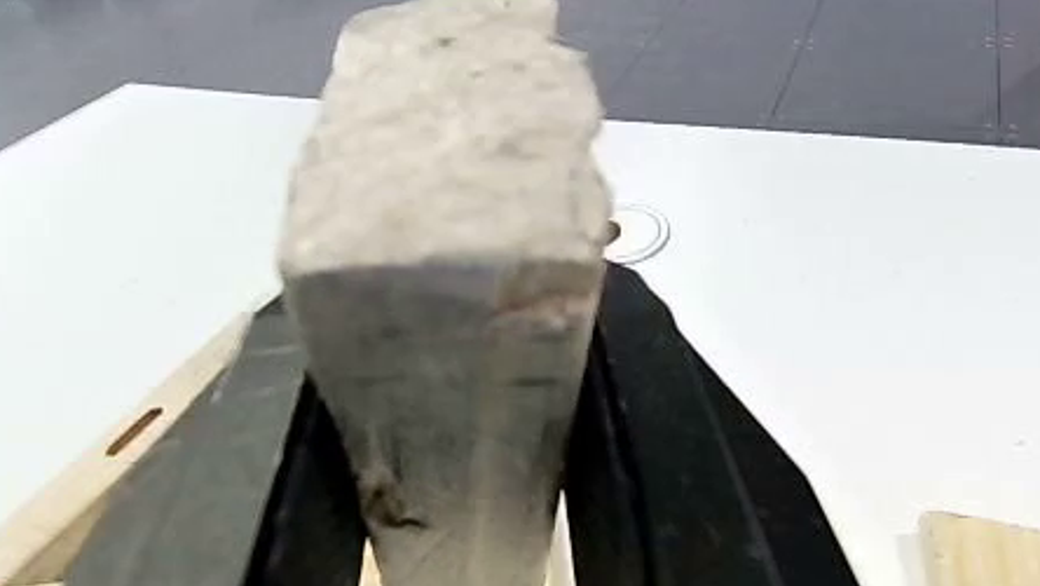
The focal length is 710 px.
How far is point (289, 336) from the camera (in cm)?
7.0
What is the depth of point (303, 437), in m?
0.062
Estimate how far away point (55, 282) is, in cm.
48.8
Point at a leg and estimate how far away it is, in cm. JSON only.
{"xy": [453, 247], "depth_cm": 5.7}
